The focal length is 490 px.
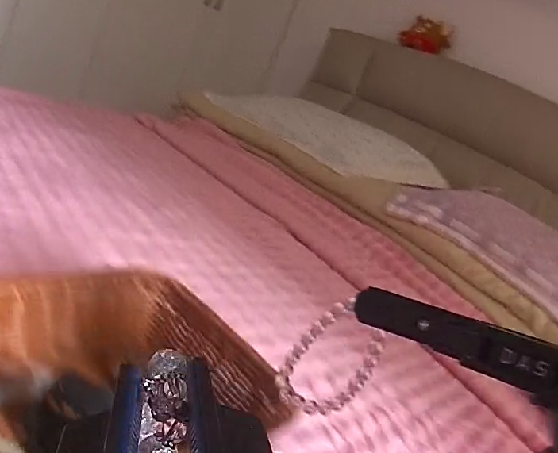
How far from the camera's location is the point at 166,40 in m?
2.162

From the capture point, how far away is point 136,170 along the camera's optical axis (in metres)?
0.923

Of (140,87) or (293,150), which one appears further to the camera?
(140,87)

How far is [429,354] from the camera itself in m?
0.725

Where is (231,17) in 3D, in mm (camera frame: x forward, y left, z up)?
(2308, 198, 1058)

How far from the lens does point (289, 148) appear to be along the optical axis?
4.399 feet

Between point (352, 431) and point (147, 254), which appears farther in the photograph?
point (147, 254)

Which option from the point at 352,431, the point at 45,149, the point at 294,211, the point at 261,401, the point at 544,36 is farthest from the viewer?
the point at 544,36

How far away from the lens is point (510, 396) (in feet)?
2.217

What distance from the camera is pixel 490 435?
567 millimetres

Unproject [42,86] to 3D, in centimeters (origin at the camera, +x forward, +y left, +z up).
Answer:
(189.7, 100.4, 63.3)

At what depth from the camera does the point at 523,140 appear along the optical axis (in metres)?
1.437

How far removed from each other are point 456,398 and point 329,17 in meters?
2.128

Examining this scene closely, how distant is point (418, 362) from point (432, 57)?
138.4cm

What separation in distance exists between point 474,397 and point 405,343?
0.139 m

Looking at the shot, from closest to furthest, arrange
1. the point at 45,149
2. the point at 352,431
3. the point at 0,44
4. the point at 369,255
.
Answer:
the point at 352,431 → the point at 45,149 → the point at 369,255 → the point at 0,44

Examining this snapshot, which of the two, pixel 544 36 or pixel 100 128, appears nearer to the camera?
pixel 100 128

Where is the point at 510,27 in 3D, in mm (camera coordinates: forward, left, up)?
(1643, -940, 762)

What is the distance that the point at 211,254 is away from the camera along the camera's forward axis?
70.2 centimetres

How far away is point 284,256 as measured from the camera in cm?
82.9

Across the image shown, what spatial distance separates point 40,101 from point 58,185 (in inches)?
26.32

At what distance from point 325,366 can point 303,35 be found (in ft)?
7.305

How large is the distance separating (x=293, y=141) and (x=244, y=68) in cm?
131.3
